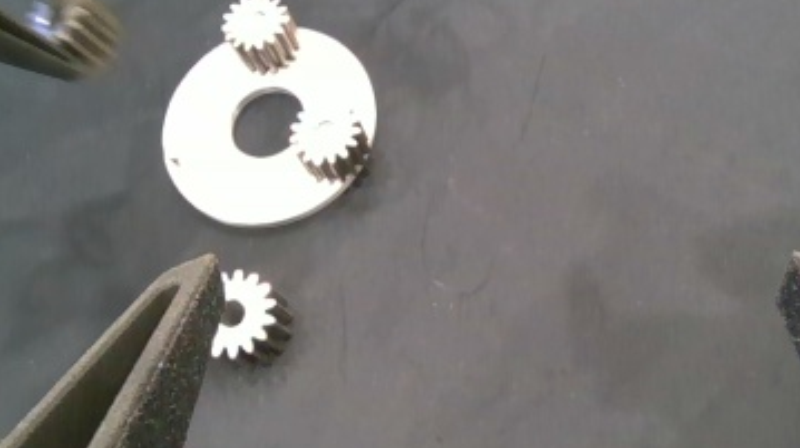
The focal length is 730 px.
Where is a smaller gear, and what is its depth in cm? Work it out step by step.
Position in the image: (255, 328)
Opposite edges: (247, 363), (261, 281)
Span in pixels = sqrt((261 - 247)^2 + (363 - 281)^2) = 83 px
Physical span: about 4.6 cm
Distance from the camera = focal length * physical span / span in pixels = 730 * 4.6 / 83 = 40.5 cm
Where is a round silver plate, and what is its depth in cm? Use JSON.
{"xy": [255, 190], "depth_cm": 44.4}
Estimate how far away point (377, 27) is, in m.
0.47
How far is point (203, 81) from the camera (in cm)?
47.0
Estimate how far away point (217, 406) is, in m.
0.42
